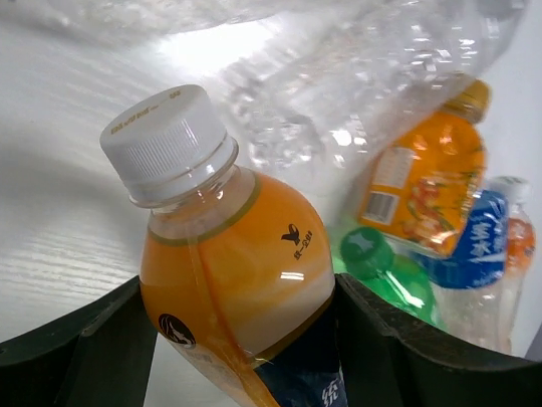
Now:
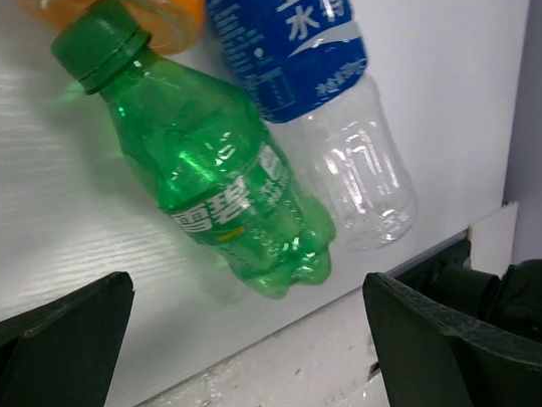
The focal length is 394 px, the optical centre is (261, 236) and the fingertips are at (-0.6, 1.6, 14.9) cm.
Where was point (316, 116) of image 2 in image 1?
[464, 293]
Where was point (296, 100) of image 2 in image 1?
[458, 283]
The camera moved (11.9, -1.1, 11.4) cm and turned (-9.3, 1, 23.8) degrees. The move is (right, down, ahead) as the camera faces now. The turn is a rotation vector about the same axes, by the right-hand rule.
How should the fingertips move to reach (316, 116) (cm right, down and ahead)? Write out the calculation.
In image 1: (464, 293)
Lens distortion: small
Without the rotation = (464, 293) rotated by (9.3, -1, -23.8) degrees = (450, 145)
Disparity in x = 450 − 316 = 134 px
Pixels from centre = 450 − 261 = 189 px
Depth = (focal length × move right − pixels from centre × move ahead) ÷ disparity = (394 × 11.9 − 189 × 11.4) ÷ 134 = (4688.6 − 2154.6) ÷ 134 = 2534 ÷ 134 = 18.9 cm
Right of the camera = (x − centre x) × depth ÷ focal length = (316 − 261) × 18.9 ÷ 394 = 2.6 cm
Down from the camera = (y − centre y) × depth ÷ focal length = (116 − 236) × 18.9 ÷ 394 = -5.8 cm
Offset = (right, down, depth) − fingertips = (2.6, -5.8, 18.9) − (-0.6, 1.6, 14.9) = (3.2, -7.4, 4.0) cm
Between the fingers? no
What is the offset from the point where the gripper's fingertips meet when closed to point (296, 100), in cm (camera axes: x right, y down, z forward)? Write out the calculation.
In image 1: (458, 283)
Lens distortion: small
Without the rotation = (458, 283) rotated by (9.3, -1, -23.8) degrees = (441, 138)
Disparity in x = 441 − 296 = 145 px
Pixels from centre = 441 − 261 = 180 px
Depth = (focal length × move right − pixels from centre × move ahead) ÷ disparity = (394 × 11.9 − 180 × 11.4) ÷ 145 = (4688.6 − 2052) ÷ 145 = 2636.6 ÷ 145 = 18.2 cm
Right of the camera = (x − centre x) × depth ÷ focal length = (296 − 261) × 18.2 ÷ 394 = 1.6 cm
Down from the camera = (y − centre y) × depth ÷ focal length = (100 − 236) × 18.2 ÷ 394 = -6.3 cm
Offset = (right, down, depth) − fingertips = (1.6, -6.3, 18.2) − (-0.6, 1.6, 14.9) = (2.2, -7.9, 3.3) cm
Between the fingers? no
